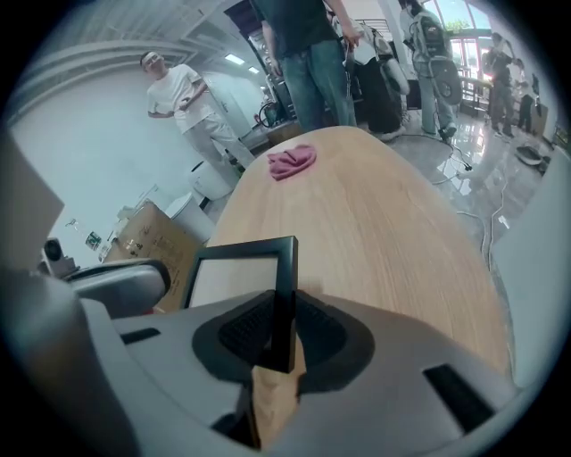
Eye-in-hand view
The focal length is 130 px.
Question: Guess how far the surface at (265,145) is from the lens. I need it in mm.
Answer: Its depth is about 1973 mm.

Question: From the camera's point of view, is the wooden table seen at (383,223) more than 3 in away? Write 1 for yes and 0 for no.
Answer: 1

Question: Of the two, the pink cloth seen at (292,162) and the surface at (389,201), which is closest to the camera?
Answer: The surface at (389,201) sits closer.

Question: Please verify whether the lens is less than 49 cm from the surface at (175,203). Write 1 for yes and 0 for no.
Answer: 0

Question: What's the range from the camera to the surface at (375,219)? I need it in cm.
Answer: The depth is 17.3 cm.

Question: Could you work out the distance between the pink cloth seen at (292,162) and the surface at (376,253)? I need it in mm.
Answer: Roughly 310 mm.

